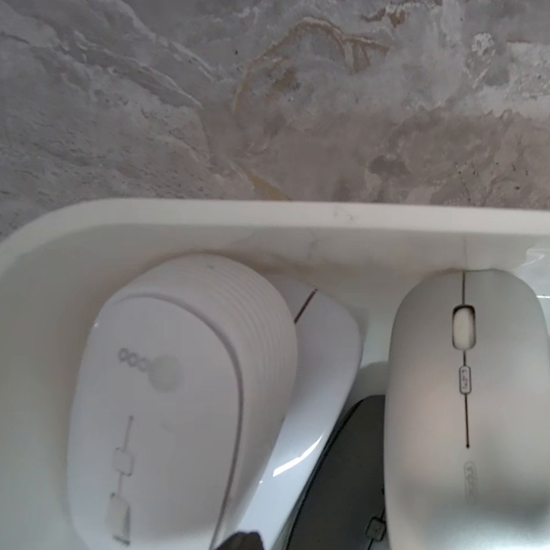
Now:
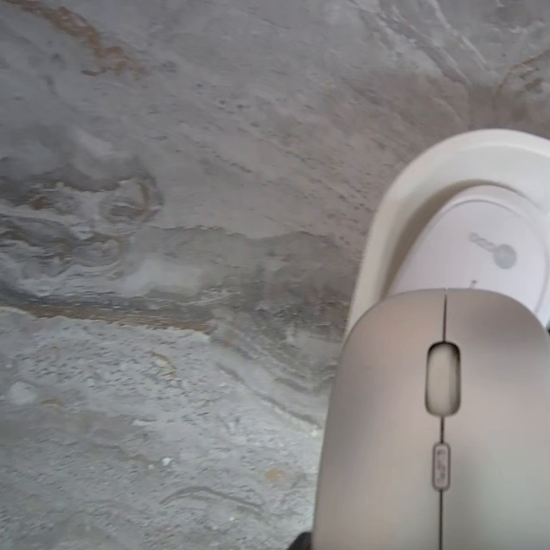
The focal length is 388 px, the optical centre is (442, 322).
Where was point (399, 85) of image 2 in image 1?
[109, 132]
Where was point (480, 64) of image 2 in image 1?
[206, 73]
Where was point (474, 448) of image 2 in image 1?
out of view
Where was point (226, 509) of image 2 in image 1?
out of view
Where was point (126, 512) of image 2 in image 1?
out of view
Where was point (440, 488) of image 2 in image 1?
out of view
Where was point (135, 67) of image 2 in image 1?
out of view
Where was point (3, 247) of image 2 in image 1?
out of view
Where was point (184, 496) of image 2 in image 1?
out of view
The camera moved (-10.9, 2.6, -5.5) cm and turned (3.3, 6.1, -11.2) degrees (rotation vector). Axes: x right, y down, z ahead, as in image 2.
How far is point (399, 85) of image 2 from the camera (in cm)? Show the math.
Same point in image 1: (109, 132)
Lens distortion: small, but non-square pixels can throw off triangulation
Depth: about 19.7 cm
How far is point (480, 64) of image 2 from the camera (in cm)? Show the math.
Same point in image 1: (206, 73)
Lens distortion: small, but non-square pixels can throw off triangulation
Depth: about 20.2 cm
